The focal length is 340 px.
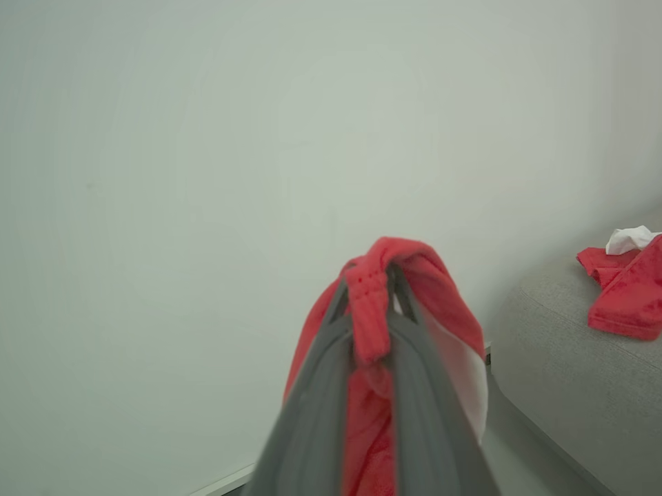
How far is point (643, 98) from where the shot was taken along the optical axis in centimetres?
69.2

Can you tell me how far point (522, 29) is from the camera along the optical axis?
1.757 feet

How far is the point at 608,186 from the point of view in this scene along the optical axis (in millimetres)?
751

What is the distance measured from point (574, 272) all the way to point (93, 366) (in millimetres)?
732

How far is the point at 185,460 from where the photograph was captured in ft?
1.819

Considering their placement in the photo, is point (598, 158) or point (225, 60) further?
point (598, 158)

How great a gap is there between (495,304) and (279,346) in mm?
493

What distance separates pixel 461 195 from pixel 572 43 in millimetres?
357

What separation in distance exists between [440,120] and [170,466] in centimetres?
72.1

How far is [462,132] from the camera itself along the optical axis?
559 mm

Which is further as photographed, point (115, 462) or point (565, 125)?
point (565, 125)

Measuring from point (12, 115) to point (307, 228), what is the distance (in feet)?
1.135

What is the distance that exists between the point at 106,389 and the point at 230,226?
0.285 metres

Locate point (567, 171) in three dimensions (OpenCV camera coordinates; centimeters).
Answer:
(52.2, -17.3, 68.2)

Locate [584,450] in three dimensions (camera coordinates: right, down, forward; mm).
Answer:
(370, 297, 424)

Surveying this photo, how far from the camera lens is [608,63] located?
622mm

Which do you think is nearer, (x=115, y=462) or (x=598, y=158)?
(x=115, y=462)

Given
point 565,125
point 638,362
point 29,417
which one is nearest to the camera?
point 638,362

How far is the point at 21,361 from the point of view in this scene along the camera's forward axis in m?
0.429

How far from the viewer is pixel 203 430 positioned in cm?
55.0

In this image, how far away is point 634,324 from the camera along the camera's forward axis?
1.206 ft

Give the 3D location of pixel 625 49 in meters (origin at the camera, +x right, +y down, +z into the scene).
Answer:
(0.620, -0.423, 0.626)

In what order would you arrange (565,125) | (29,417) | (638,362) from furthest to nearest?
(565,125) → (29,417) → (638,362)
